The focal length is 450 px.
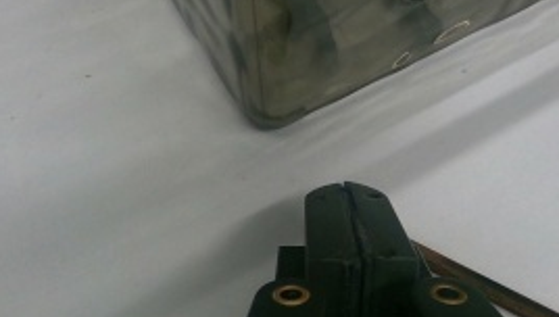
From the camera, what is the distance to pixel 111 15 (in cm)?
14.5

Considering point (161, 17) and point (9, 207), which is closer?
point (9, 207)

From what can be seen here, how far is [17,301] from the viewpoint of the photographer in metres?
0.11

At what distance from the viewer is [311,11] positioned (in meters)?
0.09

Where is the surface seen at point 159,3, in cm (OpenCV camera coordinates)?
(-3.7, -4.8, 14.7)

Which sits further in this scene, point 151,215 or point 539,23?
point 539,23

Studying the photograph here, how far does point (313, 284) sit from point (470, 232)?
0.06m

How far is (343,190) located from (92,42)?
0.09 metres

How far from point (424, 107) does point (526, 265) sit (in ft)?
0.17

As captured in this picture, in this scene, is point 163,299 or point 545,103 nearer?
point 163,299

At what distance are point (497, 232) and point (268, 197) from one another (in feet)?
0.20

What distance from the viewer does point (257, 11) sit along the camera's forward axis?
0.286 feet

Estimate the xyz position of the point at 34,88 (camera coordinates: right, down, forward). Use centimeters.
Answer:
(-7.0, -2.0, 13.5)

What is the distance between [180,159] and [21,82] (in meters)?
0.05

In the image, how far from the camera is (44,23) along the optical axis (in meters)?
0.14

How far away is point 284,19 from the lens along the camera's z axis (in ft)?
0.30

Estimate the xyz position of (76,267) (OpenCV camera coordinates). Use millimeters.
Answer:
(-50, 27, 112)

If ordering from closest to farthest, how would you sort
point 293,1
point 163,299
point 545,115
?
point 293,1
point 163,299
point 545,115

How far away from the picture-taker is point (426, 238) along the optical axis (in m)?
0.12

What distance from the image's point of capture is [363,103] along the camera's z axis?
0.432ft

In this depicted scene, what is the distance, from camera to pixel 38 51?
140mm

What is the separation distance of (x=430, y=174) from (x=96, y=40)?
10.6 cm

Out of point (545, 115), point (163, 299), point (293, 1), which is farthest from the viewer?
point (545, 115)
